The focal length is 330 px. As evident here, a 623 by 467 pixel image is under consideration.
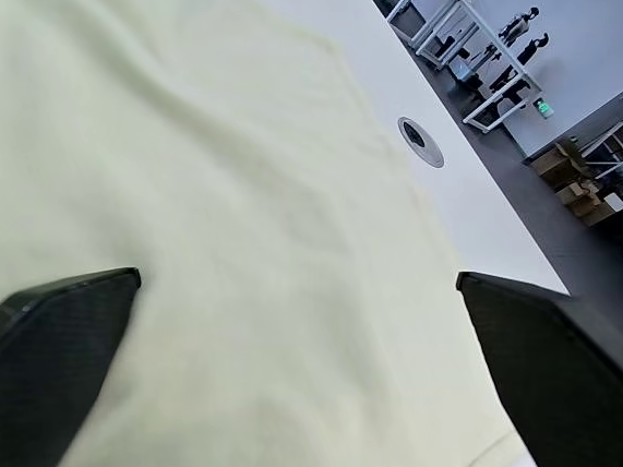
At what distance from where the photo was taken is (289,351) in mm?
111

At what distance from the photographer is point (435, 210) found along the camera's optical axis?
0.251 m

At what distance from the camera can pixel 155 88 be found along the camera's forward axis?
14.0 cm

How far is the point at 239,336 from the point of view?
104 mm

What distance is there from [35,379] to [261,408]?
0.059 metres

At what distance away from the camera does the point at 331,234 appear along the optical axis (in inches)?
6.21

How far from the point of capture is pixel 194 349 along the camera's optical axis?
0.307ft

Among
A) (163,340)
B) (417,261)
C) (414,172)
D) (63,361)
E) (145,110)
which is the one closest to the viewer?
(63,361)

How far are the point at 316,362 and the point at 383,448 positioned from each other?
38 millimetres

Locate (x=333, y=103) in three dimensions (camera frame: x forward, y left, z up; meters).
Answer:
(0.245, -0.015, 0.093)

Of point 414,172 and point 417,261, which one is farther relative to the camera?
point 414,172

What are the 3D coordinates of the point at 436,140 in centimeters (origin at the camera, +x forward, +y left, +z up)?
(33.7, -12.3, 9.1)

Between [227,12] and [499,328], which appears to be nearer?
[499,328]

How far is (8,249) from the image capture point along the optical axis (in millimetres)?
83

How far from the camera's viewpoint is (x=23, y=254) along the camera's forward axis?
84mm

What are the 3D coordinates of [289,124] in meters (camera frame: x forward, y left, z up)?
(0.190, 0.012, 0.060)

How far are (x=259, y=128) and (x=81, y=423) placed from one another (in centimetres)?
13.9

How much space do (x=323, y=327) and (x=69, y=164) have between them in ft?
0.333

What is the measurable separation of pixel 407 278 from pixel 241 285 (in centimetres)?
9.8

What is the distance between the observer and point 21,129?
100 millimetres

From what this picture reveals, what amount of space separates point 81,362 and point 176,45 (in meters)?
0.155

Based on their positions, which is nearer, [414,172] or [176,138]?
[176,138]

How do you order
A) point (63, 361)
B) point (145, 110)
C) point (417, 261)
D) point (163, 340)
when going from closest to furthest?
1. point (63, 361)
2. point (163, 340)
3. point (145, 110)
4. point (417, 261)
